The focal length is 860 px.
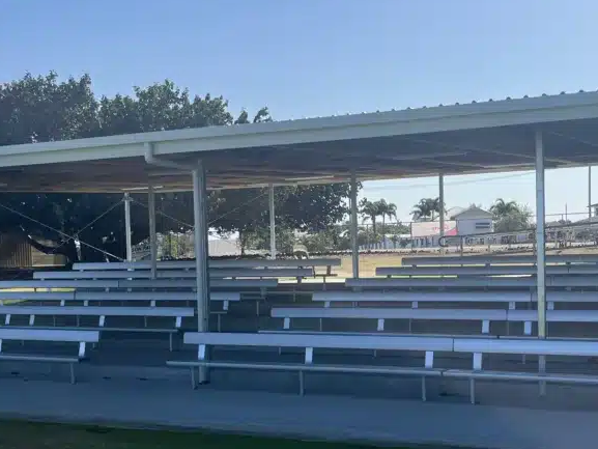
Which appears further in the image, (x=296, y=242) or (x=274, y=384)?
(x=296, y=242)

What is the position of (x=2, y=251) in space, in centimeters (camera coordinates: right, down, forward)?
(-1082, 104, 3276)

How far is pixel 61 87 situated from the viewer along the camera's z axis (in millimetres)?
31779

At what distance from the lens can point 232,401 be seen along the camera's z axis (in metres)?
8.61

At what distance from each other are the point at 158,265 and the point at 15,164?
8.20m

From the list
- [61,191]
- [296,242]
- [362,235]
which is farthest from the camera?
[362,235]

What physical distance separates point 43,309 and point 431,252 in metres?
20.5

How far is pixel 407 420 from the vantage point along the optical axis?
7447mm

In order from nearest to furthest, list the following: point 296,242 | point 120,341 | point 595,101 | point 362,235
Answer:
1. point 595,101
2. point 120,341
3. point 296,242
4. point 362,235

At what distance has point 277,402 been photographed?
27.8 feet

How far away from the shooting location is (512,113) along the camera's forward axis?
24.0ft

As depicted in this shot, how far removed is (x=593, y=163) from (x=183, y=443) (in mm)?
8455

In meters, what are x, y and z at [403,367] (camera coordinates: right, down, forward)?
(1.07, 1.47, 8.68)

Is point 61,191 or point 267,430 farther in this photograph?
point 61,191

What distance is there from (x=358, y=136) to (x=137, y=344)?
5829 mm

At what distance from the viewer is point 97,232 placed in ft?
93.8

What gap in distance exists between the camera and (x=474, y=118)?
24.6 feet

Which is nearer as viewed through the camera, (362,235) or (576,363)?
(576,363)

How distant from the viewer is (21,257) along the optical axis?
110 ft

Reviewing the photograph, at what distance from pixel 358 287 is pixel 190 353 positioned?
2721 mm

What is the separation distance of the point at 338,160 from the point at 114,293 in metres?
4.88

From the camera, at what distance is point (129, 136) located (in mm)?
9665

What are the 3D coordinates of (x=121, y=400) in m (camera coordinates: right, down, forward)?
(-1.82, 1.83, 8.99)
